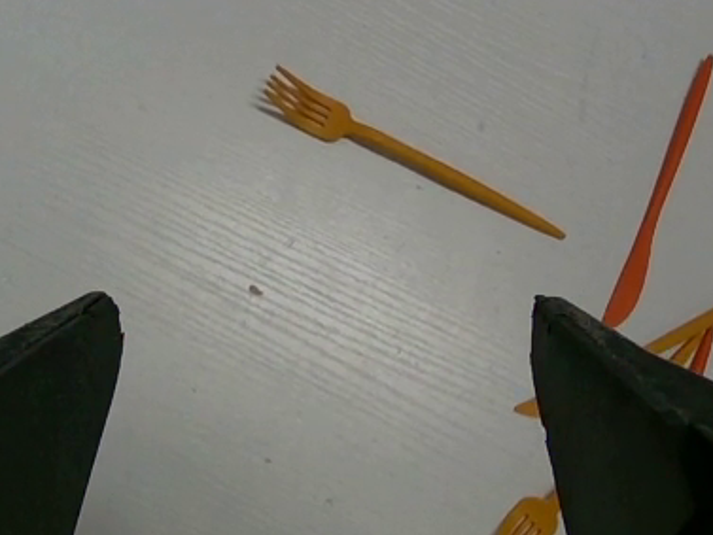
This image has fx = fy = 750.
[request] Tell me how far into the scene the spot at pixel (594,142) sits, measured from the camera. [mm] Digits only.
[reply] 419
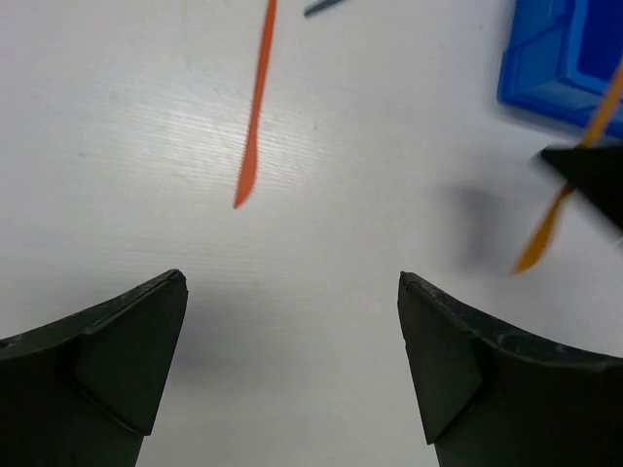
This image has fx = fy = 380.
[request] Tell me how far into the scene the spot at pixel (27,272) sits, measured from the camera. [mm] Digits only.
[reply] 287
